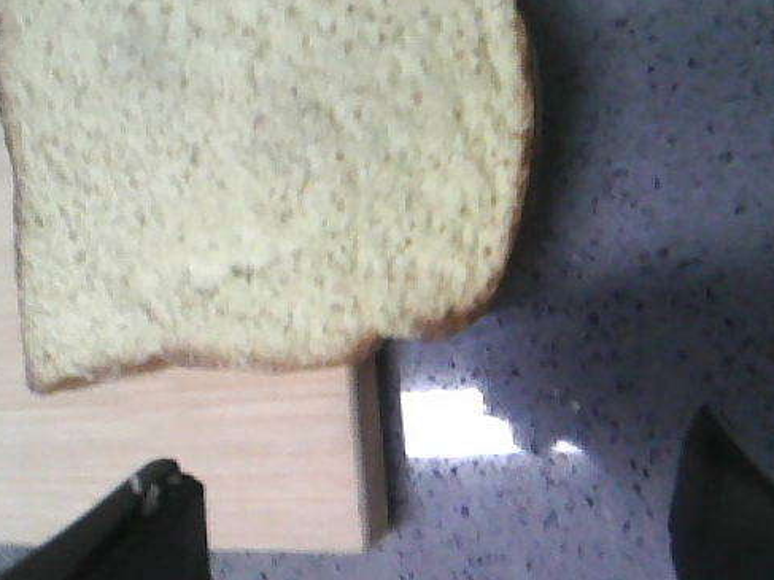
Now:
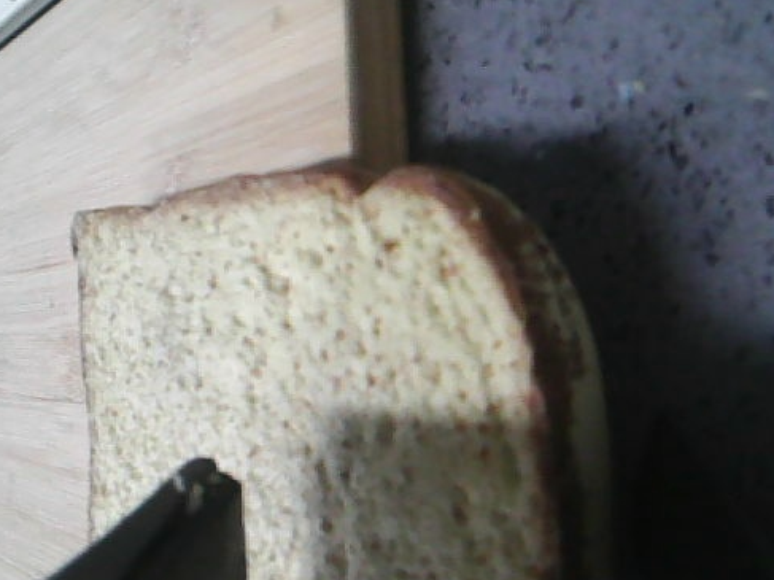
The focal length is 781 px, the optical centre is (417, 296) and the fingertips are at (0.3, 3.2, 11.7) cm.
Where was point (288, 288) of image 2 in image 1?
out of view
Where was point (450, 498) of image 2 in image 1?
[451, 106]
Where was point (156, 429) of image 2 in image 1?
[124, 137]
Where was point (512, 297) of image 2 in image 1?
out of view
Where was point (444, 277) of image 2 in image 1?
out of view
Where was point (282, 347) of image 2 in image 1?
[289, 29]
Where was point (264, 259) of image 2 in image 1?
out of view
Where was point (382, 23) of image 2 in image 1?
out of view
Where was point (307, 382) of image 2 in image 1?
[317, 52]
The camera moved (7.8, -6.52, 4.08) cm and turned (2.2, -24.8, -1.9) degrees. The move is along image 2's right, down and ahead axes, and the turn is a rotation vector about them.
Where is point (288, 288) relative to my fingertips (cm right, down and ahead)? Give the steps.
Same point in image 1: out of view, so can't triangulate
Depth ≈ 14.4 cm
Right of the camera = (x − centre x) × depth / focal length = (288 − 417) × 14.4 / 781 = -2.4 cm
Down from the camera = (y − centre y) × depth / focal length = (288 − 296) × 14.4 / 781 = -0.1 cm
From the fingertips = (right, down, depth) − fingertips = (-2.4, -0.1, 14.4) − (0.3, 3.2, 11.7) = (-2.7, -3.3, 2.7) cm
Between the fingers? no
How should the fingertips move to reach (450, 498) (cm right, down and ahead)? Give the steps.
Same point in image 1: (451, 106)
Lens distortion: small
Without the rotation = (451, 106) rotated by (-2.2, 24.8, 1.9) degrees = (825, 124)
Shift in x = 825 − 450 = 375 px
Pixels from centre = 825 − 417 = 408 px
Depth = (focal length × move right − pixels from centre × move ahead) / shift = (781 × 7.8 − 408 × 4.08) / 375 = (6091.8 − 1664.64) / 375 = 4427.16 / 375 = 11.8 cm
Right of the camera = (x − centre x) × depth / focal length = (450 − 417) × 11.8 / 781 = 0.5 cm
Down from the camera = (y − centre y) × depth / focal length = (498 − 296) × 11.8 / 781 = 3.1 cm
From the fingertips = (right, down, depth) − fingertips = (0.5, 3.1, 11.8) − (0.3, 3.2, 11.7) = (0.2, -0.1, 0.1) cm
Between the fingers? yes
